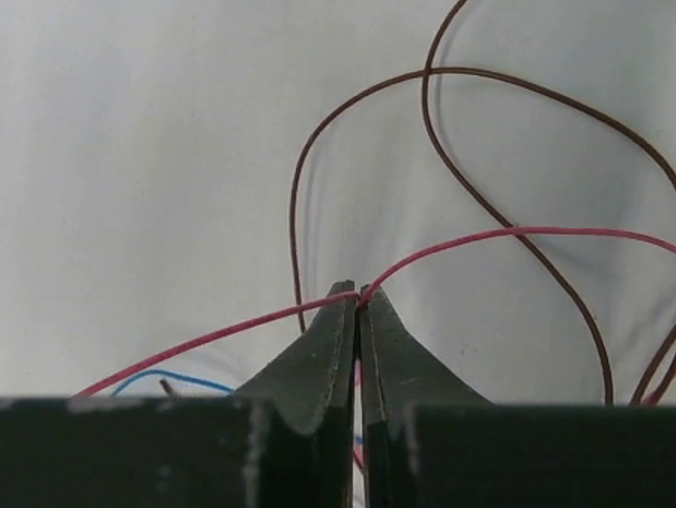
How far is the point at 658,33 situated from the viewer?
14.5cm

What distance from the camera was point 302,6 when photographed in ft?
0.668

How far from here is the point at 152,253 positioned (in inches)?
9.66

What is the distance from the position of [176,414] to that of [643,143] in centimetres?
14.7

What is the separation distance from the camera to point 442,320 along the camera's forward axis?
0.586 feet

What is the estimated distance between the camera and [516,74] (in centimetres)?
16.5

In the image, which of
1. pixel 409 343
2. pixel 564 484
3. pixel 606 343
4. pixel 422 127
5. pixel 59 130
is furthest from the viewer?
pixel 59 130

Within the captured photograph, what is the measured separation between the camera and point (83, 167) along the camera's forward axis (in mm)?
269

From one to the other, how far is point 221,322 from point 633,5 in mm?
171

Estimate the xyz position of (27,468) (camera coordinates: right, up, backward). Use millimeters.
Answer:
(-17, -12, -33)

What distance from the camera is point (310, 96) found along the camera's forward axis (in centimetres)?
20.2

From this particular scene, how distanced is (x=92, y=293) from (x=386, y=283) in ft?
0.485

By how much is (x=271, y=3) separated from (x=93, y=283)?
0.474 ft

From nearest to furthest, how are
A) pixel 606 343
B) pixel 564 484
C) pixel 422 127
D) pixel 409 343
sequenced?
pixel 564 484, pixel 409 343, pixel 606 343, pixel 422 127

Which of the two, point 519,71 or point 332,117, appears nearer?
point 519,71

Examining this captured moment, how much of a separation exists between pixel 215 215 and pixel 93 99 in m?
0.091

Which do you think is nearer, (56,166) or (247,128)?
(247,128)

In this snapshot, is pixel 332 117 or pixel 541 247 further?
pixel 332 117

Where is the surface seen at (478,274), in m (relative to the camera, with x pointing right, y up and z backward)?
(0.041, -0.006, -0.172)

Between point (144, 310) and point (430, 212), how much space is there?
134 mm

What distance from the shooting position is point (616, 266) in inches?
5.99

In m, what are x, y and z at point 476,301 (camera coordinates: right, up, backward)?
(0.041, -0.014, -0.173)

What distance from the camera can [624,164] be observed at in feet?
0.493
